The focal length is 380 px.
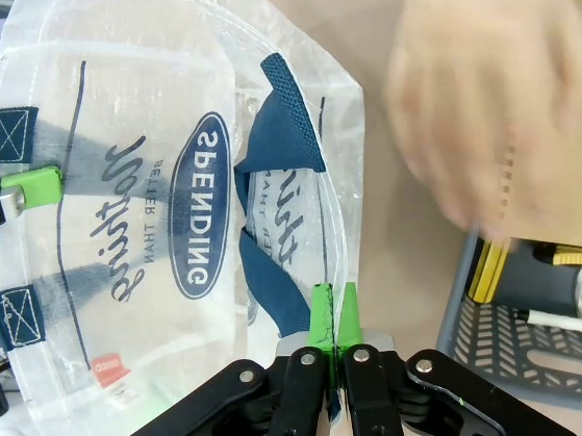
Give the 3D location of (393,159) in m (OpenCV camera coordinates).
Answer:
(0.090, -0.052, 0.323)

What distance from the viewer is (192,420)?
0.261ft

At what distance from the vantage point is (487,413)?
71mm

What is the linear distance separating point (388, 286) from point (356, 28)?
246 millimetres

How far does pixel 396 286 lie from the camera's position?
0.329 m

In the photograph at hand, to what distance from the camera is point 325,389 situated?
0.093 meters

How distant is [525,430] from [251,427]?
7.2 cm

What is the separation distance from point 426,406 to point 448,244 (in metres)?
0.240

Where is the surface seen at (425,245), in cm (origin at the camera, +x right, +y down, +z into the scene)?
(11.7, 2.3, 31.6)

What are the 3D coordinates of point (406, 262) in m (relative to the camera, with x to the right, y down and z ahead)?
(0.103, 0.040, 0.324)

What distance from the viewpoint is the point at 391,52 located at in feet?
1.035

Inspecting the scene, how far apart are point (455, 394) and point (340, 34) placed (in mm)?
338

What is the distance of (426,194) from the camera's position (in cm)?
31.2

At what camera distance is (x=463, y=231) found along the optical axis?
298 mm

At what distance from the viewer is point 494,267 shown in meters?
0.271

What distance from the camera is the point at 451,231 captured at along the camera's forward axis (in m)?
0.305

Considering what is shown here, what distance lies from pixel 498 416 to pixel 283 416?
5.1cm
